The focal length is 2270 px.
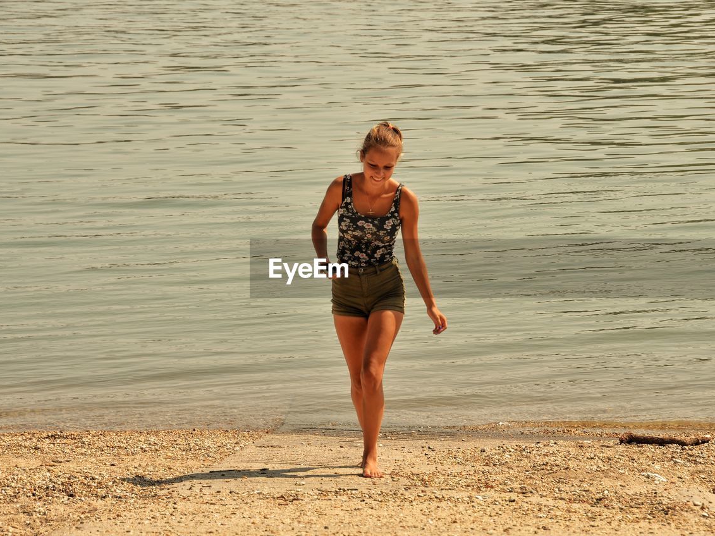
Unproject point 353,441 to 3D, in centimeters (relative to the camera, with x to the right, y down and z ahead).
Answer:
(-3, 117, 1524)

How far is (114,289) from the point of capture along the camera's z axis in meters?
25.2

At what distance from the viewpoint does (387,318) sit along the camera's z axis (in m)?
12.0

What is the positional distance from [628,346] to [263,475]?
8600 mm

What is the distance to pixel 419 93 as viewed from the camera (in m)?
56.5

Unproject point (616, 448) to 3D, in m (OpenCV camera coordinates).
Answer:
(1.63, 1.14, 14.26)

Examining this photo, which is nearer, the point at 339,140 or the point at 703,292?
the point at 703,292

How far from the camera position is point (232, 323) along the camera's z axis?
22742mm

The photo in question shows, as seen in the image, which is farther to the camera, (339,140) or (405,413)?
(339,140)

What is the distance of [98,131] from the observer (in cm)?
4775

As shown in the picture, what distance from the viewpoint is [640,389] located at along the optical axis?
60.1ft

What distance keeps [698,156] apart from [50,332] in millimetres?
21174

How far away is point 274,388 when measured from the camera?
18739mm

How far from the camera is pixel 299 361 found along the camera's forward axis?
20.2 m

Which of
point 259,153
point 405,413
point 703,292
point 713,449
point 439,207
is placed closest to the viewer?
point 713,449

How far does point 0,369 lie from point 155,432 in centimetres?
410

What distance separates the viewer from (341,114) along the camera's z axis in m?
50.3

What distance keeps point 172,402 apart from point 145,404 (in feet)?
0.69

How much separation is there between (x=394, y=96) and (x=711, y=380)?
3709 cm

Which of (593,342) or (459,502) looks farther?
(593,342)

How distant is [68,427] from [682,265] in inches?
462

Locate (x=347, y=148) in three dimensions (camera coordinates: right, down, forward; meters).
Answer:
(-0.19, -2.26, 42.81)

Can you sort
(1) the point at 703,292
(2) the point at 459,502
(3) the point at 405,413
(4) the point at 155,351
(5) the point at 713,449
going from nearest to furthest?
(2) the point at 459,502 → (5) the point at 713,449 → (3) the point at 405,413 → (4) the point at 155,351 → (1) the point at 703,292
